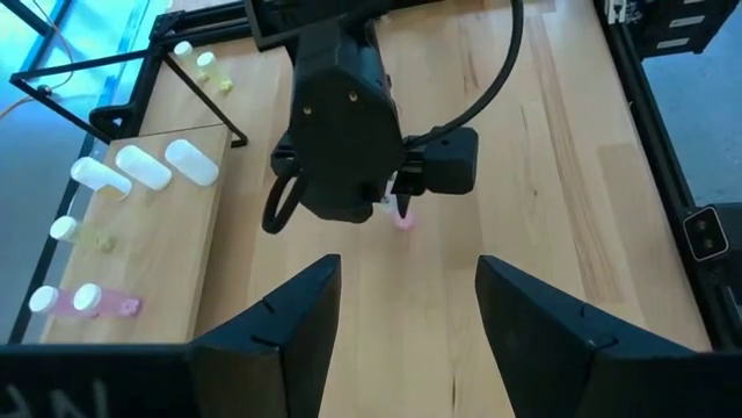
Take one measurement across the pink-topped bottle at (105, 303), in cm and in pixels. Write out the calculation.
True size ≈ 6.6 cm
Endpoints: (74, 294), (137, 313)
Apparent size = √((137 − 74)² + (313 − 294)²) = 66 px
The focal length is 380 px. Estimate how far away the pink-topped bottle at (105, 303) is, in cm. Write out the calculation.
Distance = focal length × true size / apparent size = 380 × 6.6 / 66 = 38.0 cm
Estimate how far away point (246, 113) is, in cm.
58.1
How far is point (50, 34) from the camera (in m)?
2.453
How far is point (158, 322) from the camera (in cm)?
41.4
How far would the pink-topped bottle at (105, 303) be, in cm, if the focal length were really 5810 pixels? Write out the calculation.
Distance = focal length × true size / apparent size = 5810 × 6.6 / 66 = 581.0 cm
